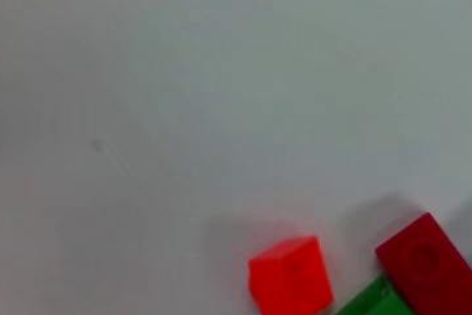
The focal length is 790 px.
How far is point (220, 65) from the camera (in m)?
0.188
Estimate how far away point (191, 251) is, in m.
0.188
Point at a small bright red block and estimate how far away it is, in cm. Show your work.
Position in the image: (289, 276)
Edges: (252, 293), (327, 273)
Apparent size = √((327 - 252)² + (293 - 273)²) = 78 px
Actual size ≈ 1.8 cm
Distance = focal length × actual size / apparent size = 790 × 1.8 / 78 = 18.2 cm
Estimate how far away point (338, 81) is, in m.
0.187
